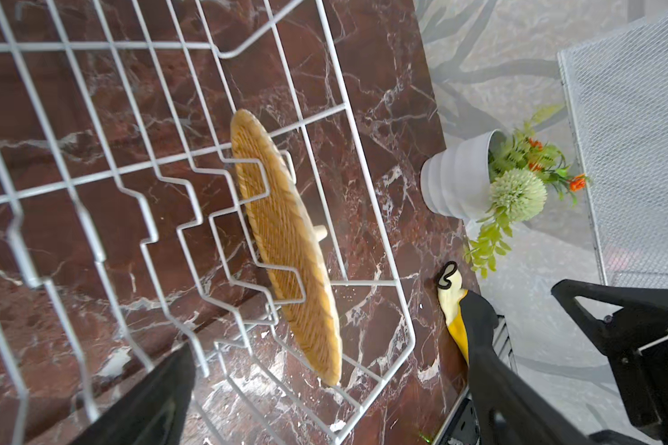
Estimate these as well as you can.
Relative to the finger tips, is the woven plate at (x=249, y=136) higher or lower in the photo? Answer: higher
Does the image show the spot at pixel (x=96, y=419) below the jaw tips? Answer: yes
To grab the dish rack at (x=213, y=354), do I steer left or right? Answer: left
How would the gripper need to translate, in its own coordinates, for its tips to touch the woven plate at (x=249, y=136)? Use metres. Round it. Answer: left 0.05, up 0.04, forward 0.11
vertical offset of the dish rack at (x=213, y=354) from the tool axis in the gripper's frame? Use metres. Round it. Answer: down 0.15
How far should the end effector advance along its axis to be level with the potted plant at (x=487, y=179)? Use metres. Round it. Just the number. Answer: 0.31
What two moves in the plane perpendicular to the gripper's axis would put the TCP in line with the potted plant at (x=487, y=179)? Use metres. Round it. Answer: right 0.21, down 0.08
